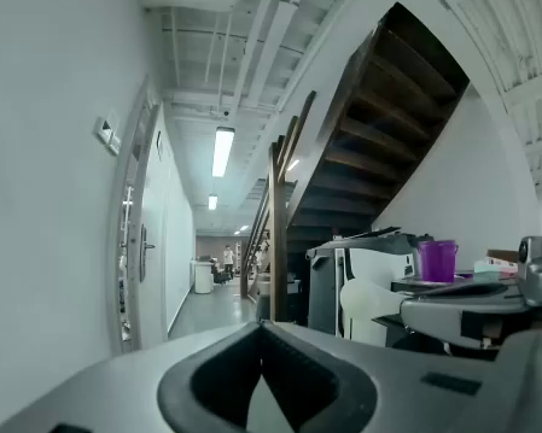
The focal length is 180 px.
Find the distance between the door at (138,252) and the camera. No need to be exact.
That's 0.9 m.
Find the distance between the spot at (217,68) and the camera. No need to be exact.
That's 1.3 m.
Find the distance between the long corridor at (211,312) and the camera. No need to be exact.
That's 2.6 m.
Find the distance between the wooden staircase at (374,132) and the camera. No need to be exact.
That's 1.5 m.
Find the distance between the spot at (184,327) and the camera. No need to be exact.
That's 1.9 m.
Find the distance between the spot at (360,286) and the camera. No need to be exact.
That's 0.2 m.
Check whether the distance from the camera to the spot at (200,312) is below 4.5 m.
yes
